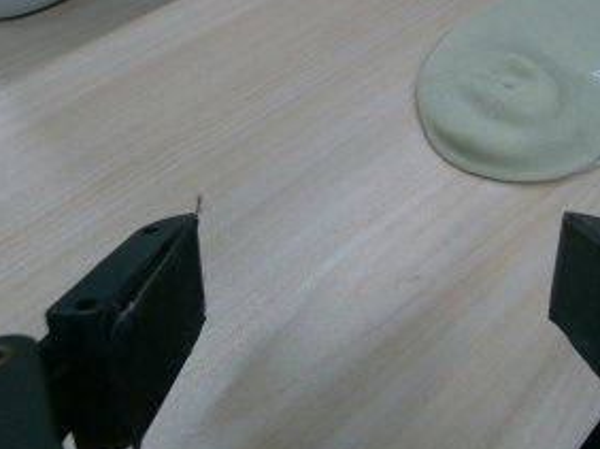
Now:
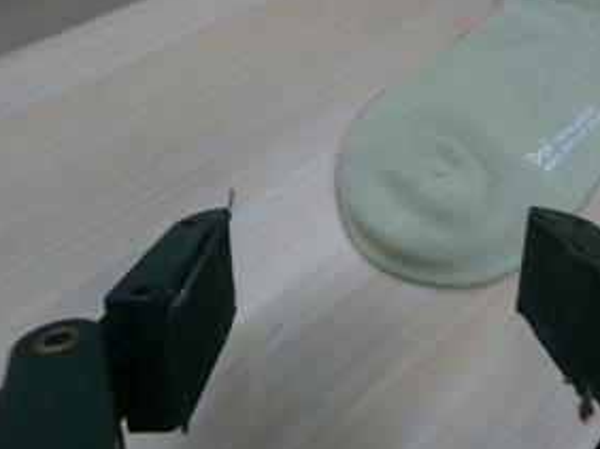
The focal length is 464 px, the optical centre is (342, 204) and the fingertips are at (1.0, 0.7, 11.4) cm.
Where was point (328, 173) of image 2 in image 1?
[409, 96]
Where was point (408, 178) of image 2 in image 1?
[482, 91]
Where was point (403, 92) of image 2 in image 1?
[472, 25]
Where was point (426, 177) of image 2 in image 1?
[499, 89]
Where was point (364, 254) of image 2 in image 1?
[445, 158]
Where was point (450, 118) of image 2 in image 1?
[517, 42]
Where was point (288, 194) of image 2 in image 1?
[374, 115]
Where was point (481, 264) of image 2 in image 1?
[555, 162]
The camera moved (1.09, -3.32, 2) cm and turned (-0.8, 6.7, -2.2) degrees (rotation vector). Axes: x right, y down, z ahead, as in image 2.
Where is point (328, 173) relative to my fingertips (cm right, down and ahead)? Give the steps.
In image 1: (409, 96)
Lens distortion: small
Without the rotation = (409, 96) rotated by (0.8, -6.7, 2.2) degrees = (359, 92)
Disparity in y = 92 − 173 = -81 px
Pixels from centre = 92 − 204 = -112 px
Depth = (focal length × move down − pixels from centre × move ahead) ÷ disparity = (464 × (-3.32) − (-112) × 2) ÷ (-81) = (-1540.48 − (-224)) ÷ (-81) = -1316.48 ÷ (-81) = 16.3 cm
Right of the camera = (x − centre x) × depth ÷ focal length = (328 − 342) × 16.3 ÷ 464 = -0.5 cm
Down from the camera = (y − centre y) × depth ÷ focal length = (173 − 204) × 16.3 ÷ 464 = -1.1 cm
From the fingertips = (right, down, depth) − fingertips = (-0.5, -1.1, 16.3) − (1.0, 0.7, 11.4) = (-1.5, -1.8, 4.9) cm
Between the fingers? no
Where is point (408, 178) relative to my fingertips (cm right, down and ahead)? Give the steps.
In image 1: (482, 91)
Lens distortion: small
Without the rotation = (482, 91) rotated by (0.8, -6.7, 2.2) degrees = (429, 92)
Disparity in y = 92 − 178 = -86 px
Pixels from centre = 92 − 204 = -112 px
Depth = (focal length × move down − pixels from centre × move ahead) ÷ disparity = (464 × (-3.32) − (-112) × 2) ÷ (-86) = (-1540.48 − (-224)) ÷ (-86) = -1316.48 ÷ (-86) = 15.3 cm
Right of the camera = (x − centre x) × depth ÷ focal length = (408 − 342) × 15.3 ÷ 464 = 2.2 cm
Down from the camera = (y − centre y) × depth ÷ focal length = (178 − 204) × 15.3 ÷ 464 = -0.9 cm
From the fingertips = (right, down, depth) − fingertips = (2.2, -0.9, 15.3) − (1.0, 0.7, 11.4) = (1.2, -1.6, 3.9) cm
Between the fingers? no
